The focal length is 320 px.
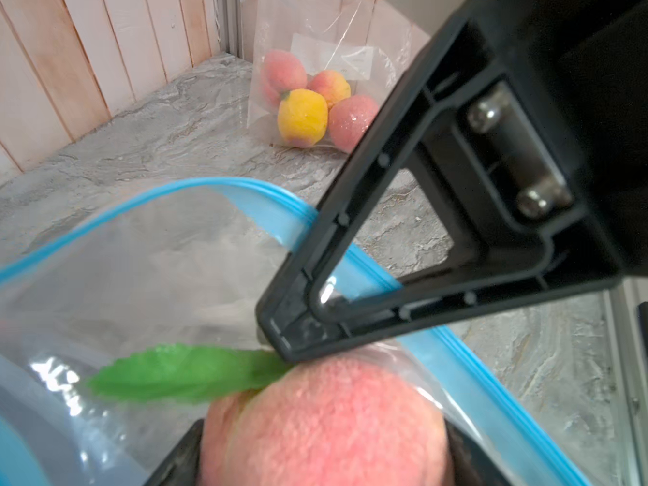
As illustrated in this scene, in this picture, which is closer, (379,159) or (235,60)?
(379,159)

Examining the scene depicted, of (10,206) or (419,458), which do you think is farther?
(10,206)

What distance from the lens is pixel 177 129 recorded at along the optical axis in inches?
18.57

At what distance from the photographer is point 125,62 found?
45.4 centimetres

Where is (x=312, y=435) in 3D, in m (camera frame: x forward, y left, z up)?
(0.068, 0.002, -0.038)

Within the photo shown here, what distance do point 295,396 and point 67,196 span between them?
1.399 feet

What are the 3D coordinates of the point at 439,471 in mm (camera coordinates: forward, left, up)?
(72, -26, -48)

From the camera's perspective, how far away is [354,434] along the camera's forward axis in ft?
0.223

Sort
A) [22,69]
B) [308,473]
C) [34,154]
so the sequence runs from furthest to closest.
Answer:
1. [34,154]
2. [22,69]
3. [308,473]

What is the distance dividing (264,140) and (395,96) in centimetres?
44.0

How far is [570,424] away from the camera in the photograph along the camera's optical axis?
1.027 feet

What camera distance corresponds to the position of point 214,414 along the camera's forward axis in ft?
0.254

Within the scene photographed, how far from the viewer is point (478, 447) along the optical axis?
0.252 feet

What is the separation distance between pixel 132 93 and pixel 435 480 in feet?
1.895

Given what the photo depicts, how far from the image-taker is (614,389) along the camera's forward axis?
0.342 metres

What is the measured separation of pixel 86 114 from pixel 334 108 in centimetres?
33.3

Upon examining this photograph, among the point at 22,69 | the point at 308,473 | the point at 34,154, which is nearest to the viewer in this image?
the point at 308,473

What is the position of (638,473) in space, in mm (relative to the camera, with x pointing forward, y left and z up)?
(298, -289, -198)

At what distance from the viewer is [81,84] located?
413 millimetres

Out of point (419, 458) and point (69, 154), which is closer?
point (419, 458)

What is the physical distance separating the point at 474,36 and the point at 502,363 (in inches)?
13.89

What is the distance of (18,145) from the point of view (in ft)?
1.230
